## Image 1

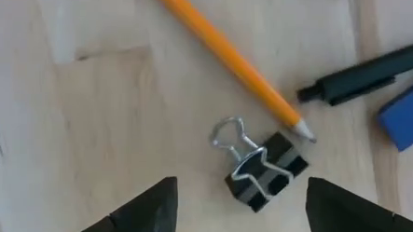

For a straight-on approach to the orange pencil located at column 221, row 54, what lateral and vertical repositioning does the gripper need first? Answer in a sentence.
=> To face the orange pencil located at column 221, row 54 head-on, the hand should translate 1.0 centimeters to the left and 4.6 centimeters up.
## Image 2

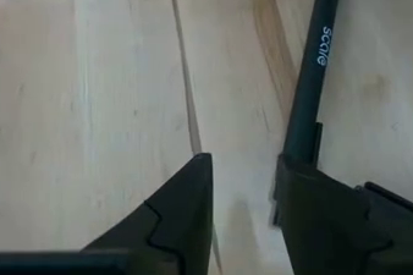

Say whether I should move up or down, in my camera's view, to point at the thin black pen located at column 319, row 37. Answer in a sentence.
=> To point straight at the thin black pen located at column 319, row 37, the robot's hand shifts in its camera picture up.
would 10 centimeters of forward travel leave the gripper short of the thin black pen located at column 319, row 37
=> No
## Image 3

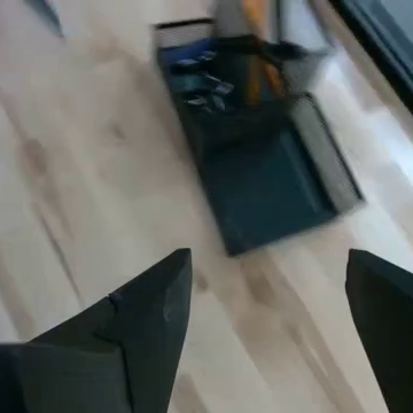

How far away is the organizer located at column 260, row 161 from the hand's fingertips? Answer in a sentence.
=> The separation between the fingertips and the organizer located at column 260, row 161 measures 23.1 centimeters.
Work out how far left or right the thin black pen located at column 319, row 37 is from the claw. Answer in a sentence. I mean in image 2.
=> Measured left/right from the fingertips, the thin black pen located at column 319, row 37 sits 3.6 centimeters to the right.
